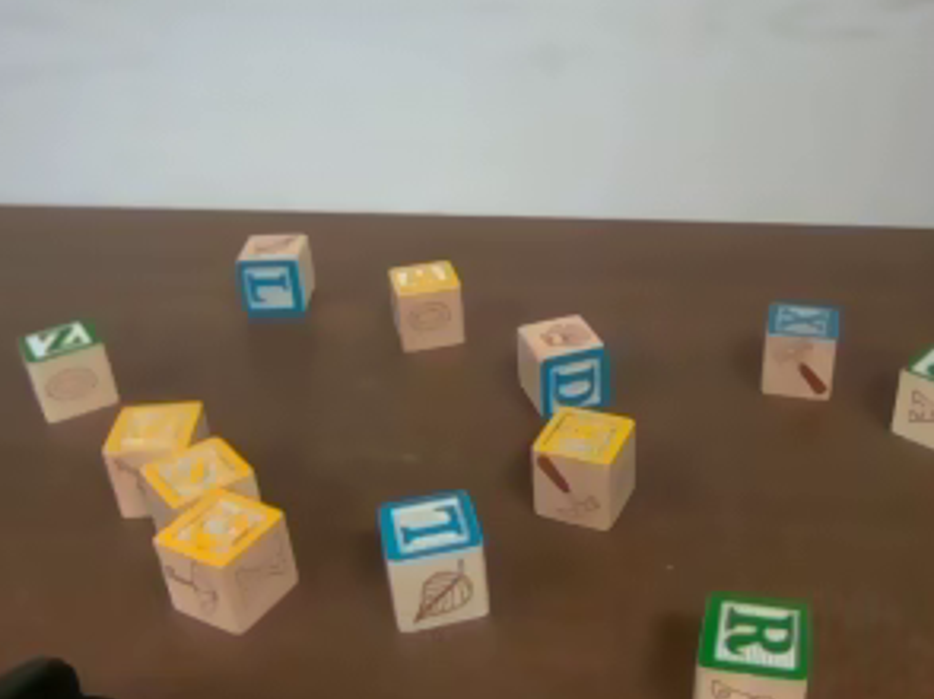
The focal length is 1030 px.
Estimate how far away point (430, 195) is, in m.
0.631
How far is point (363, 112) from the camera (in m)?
0.608
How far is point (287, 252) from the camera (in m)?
0.518
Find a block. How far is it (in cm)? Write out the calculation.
Pixel: (754, 652)
Endpoints: (696, 665), (803, 680)
Apparent size = sqrt((803 - 696)**2 + (680 - 665)**2) = 108 px
Real size ~ 2.9 cm
Depth = focal length * real size / apparent size = 1030 * 2.9 / 108 = 27.7 cm
